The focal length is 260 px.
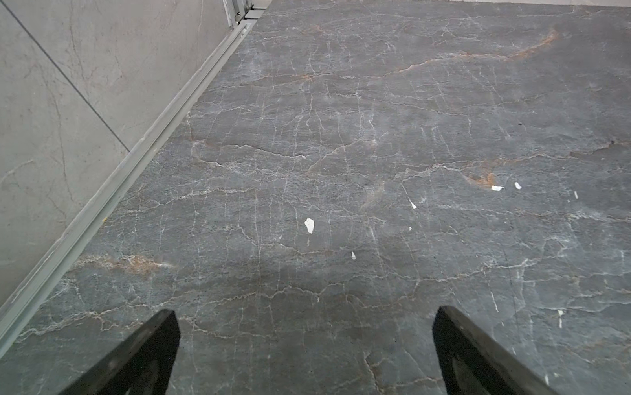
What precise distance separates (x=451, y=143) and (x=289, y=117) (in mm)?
134

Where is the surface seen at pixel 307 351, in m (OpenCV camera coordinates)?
(-0.004, 0.073, 0.141)

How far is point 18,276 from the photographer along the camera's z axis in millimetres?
214

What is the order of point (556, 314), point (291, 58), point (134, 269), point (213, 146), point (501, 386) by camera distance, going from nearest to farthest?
point (501, 386) → point (556, 314) → point (134, 269) → point (213, 146) → point (291, 58)

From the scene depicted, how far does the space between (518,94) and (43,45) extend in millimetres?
396

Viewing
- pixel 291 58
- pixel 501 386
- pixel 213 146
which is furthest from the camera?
pixel 291 58

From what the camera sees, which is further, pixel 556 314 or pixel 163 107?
pixel 163 107

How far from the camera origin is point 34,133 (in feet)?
0.673

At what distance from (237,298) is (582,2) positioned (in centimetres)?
48.2

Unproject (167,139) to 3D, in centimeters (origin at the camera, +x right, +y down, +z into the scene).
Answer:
(-13.3, -4.9, 23.0)

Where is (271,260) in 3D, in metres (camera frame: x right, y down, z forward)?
(-0.028, 0.036, 0.166)

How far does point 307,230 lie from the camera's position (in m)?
0.176

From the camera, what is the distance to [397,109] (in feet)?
0.751

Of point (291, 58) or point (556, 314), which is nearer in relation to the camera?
point (556, 314)

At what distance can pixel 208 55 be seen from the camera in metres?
0.379

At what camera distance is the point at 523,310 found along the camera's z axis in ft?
0.476

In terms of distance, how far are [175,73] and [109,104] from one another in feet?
0.324

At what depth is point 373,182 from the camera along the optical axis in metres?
0.191

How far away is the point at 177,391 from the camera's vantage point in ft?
0.445

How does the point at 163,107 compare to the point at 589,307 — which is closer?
the point at 589,307

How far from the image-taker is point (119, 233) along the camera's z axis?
183 millimetres

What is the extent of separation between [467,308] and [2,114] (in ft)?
1.098

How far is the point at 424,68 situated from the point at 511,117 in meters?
0.088
